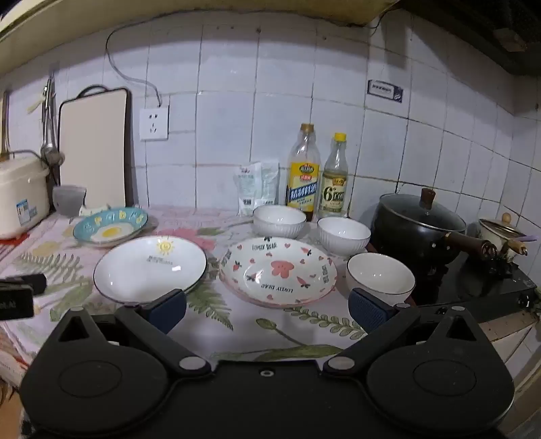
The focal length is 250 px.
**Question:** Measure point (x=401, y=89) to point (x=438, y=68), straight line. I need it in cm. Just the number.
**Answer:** 18.7

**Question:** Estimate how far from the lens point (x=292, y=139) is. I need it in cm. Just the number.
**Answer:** 64.7

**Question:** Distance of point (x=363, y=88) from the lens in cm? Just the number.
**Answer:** 58.0

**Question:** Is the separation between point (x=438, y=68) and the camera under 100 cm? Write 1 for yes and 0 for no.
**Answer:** 1

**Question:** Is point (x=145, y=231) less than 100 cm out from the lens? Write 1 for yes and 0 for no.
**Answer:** 1

